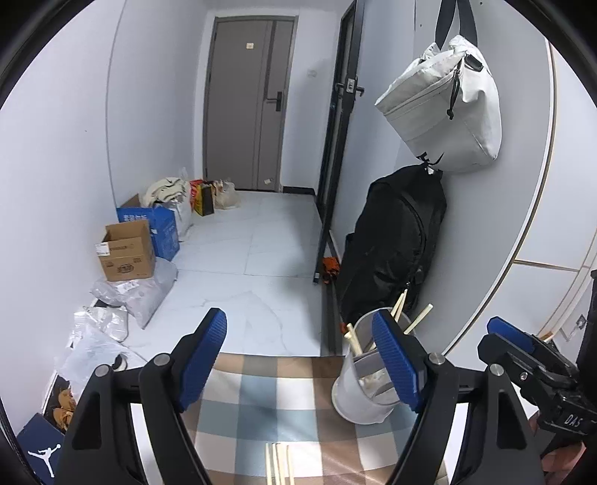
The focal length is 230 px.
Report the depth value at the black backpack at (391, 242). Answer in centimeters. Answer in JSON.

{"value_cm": 44.3}

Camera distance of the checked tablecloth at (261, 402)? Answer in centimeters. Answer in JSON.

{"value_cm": 31.4}

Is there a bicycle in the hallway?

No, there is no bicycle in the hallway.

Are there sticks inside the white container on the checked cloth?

Yes, there are several light-coloured sticks in the white container.

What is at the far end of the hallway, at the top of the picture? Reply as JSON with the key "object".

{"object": "grey door"}

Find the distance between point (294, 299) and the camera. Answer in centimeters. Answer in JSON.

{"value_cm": 110.6}

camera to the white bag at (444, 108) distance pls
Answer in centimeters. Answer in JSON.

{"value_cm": 23.6}

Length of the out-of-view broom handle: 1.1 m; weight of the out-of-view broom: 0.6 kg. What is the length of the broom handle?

The broom handle is 1.1 m long.

